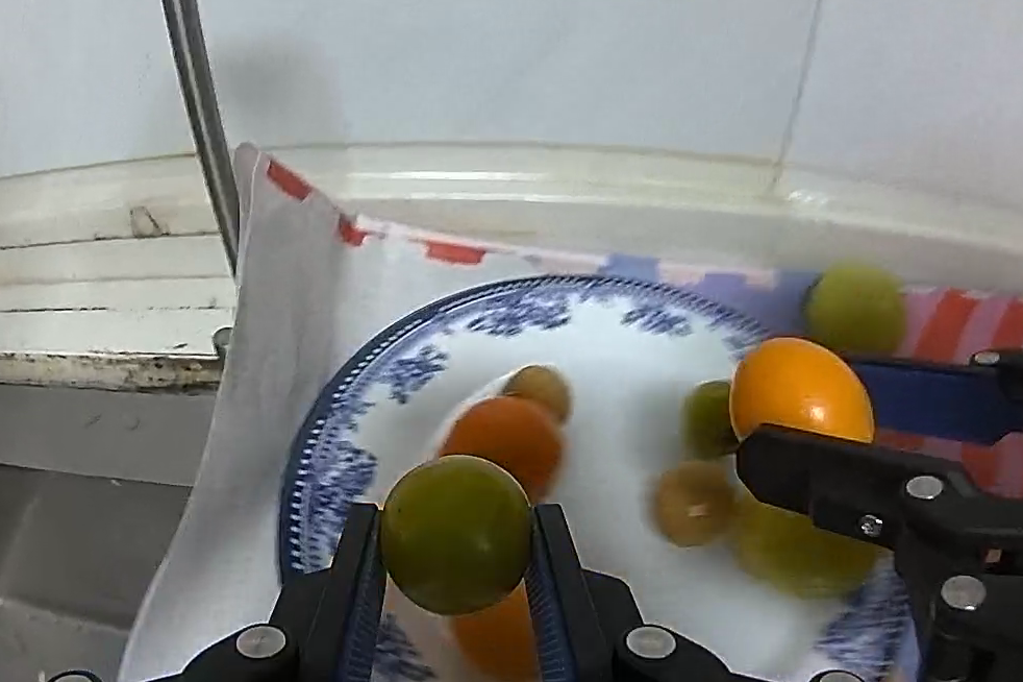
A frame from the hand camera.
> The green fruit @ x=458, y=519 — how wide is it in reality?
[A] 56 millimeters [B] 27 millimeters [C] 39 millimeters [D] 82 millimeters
B
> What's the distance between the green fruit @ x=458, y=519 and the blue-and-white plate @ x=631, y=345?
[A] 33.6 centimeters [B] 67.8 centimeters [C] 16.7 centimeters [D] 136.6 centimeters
C
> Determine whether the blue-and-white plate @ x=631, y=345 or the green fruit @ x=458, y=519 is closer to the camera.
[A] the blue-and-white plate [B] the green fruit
B
